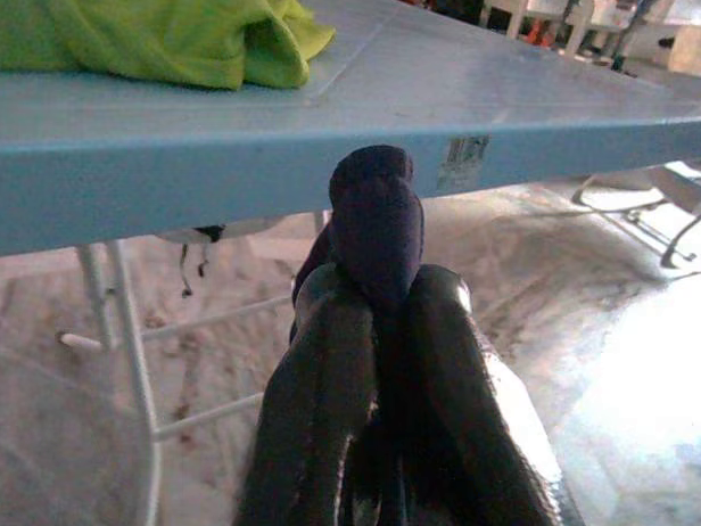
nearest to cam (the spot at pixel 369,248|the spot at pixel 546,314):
the spot at pixel 369,248
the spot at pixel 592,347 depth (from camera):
122.1 cm
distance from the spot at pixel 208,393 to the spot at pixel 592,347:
97.2 cm
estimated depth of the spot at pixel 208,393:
94.3 cm
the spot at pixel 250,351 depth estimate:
104.7 cm
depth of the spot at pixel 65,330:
102.2 cm
